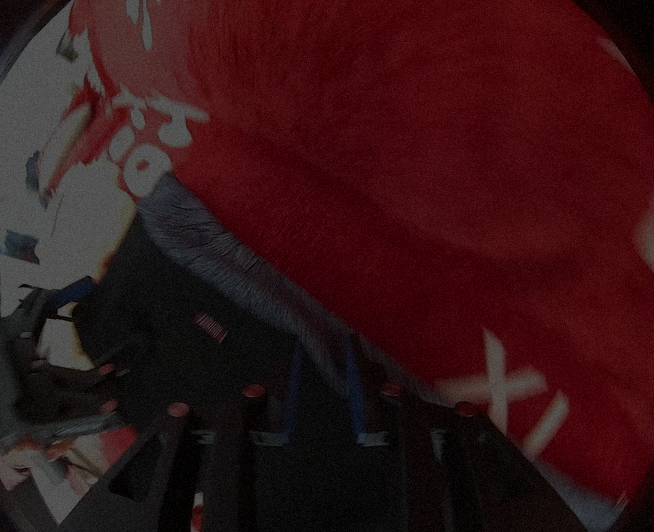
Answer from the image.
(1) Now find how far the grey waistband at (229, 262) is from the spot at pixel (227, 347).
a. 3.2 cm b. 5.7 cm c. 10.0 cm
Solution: b
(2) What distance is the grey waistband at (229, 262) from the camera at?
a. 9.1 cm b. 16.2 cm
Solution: b
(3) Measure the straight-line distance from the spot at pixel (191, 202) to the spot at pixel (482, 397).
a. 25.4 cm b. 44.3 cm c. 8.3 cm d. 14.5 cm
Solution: a
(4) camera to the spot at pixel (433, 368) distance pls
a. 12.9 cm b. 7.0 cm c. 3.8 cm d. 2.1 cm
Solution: a
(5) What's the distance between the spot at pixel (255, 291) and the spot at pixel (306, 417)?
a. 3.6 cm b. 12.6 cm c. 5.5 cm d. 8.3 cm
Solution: d
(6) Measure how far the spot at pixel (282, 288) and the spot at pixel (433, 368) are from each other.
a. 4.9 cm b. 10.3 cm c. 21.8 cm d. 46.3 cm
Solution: b
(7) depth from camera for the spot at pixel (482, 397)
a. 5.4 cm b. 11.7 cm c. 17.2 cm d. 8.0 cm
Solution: b
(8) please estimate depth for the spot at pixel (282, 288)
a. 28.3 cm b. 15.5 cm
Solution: b
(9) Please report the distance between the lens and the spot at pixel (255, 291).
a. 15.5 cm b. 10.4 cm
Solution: a
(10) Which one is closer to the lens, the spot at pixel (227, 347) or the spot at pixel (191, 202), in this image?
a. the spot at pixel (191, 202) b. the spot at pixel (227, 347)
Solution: b
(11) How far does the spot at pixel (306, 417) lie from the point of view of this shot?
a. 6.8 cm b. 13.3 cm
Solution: b
